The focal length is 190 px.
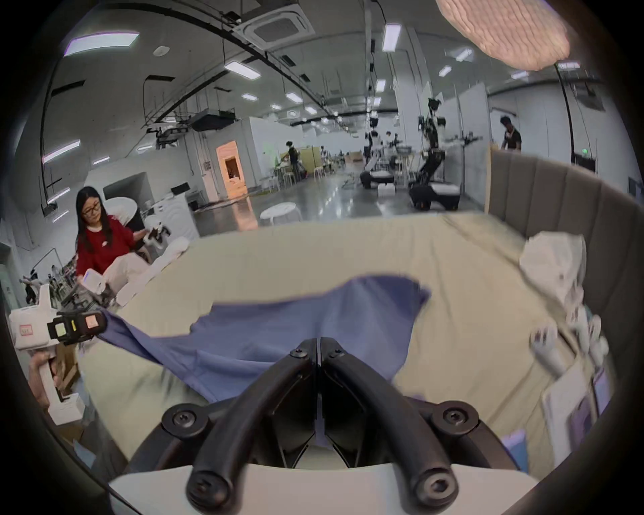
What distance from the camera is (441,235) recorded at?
0.626 meters

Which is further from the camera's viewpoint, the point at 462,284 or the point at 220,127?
the point at 220,127

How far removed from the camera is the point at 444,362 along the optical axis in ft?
0.825

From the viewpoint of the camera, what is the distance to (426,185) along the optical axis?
2084 mm

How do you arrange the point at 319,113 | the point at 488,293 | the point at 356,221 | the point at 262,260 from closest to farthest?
the point at 488,293 → the point at 262,260 → the point at 356,221 → the point at 319,113

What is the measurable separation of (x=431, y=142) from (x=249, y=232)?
240.5cm

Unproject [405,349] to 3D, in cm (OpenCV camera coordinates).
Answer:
(14.5, 16.1, 28.9)

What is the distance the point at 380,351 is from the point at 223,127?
841.7 centimetres

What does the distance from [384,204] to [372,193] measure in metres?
0.838

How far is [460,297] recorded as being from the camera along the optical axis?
365 mm

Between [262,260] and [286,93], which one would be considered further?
[286,93]

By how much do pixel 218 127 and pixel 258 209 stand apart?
15.965 ft

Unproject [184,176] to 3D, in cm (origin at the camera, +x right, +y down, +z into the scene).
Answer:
(-548.0, -324.8, 583.9)

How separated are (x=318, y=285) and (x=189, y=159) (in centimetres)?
855.2

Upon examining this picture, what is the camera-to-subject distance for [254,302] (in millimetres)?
480

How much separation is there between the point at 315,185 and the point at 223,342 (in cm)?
540.2

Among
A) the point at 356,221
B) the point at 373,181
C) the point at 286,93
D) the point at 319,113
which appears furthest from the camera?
the point at 319,113

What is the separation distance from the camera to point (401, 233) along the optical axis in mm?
692

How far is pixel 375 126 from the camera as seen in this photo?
3.192 m

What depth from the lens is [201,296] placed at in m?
0.542

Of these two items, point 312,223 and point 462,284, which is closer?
point 462,284

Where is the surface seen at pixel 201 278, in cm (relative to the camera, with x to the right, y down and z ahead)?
(-47.7, 8.0, 65.3)

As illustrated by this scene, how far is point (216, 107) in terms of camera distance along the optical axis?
15.611 ft
